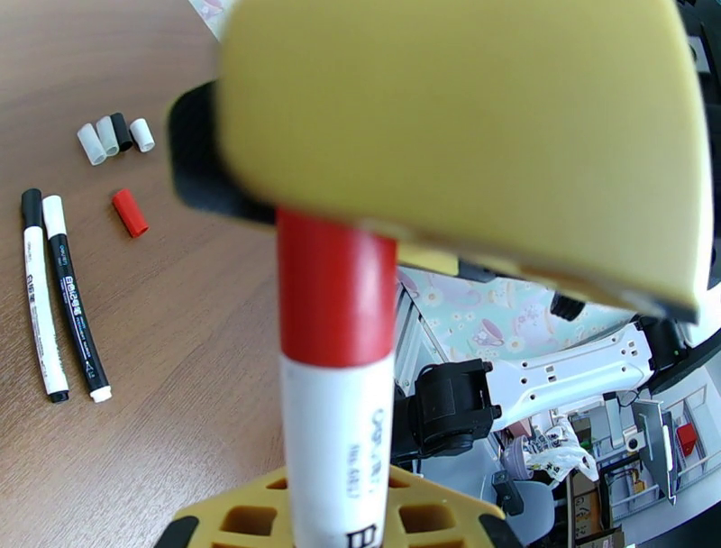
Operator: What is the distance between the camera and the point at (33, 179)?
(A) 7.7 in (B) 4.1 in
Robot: A
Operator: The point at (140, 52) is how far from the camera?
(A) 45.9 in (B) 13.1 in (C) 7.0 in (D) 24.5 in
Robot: B
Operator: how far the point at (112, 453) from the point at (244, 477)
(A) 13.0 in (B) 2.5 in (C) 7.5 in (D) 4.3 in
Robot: D
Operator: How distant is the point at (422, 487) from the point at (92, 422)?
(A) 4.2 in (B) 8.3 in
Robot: B
